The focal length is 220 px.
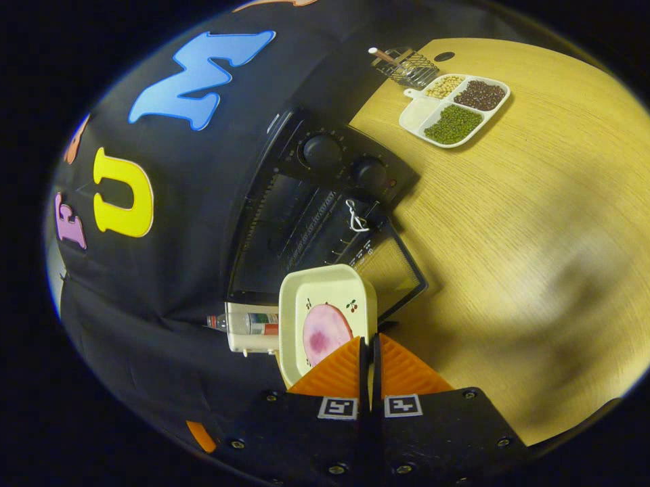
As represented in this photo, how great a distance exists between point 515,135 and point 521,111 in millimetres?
47

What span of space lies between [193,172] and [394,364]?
55.4cm

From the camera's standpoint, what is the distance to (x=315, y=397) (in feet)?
0.214

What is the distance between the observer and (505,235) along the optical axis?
5.71 inches

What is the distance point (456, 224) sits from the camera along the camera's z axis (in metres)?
0.194

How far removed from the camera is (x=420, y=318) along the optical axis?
210mm

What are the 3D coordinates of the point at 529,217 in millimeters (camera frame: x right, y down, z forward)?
(175, -28, 124)

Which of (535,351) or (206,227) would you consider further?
(206,227)

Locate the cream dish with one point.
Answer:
[326,318]

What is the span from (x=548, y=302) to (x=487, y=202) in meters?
0.124

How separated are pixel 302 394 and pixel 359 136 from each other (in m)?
0.234

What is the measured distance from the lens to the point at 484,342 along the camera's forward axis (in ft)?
0.454

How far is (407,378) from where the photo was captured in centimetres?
7.9

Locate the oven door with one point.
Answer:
(391, 268)

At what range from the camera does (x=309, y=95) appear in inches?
14.20

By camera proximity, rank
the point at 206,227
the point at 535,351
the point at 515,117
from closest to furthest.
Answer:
1. the point at 535,351
2. the point at 515,117
3. the point at 206,227

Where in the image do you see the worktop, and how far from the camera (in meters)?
[540,216], 0.115 meters

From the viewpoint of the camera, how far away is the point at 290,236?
1.320 feet

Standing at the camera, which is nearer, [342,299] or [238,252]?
[342,299]

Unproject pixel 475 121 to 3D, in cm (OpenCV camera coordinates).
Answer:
(16.3, -16.6, 16.8)
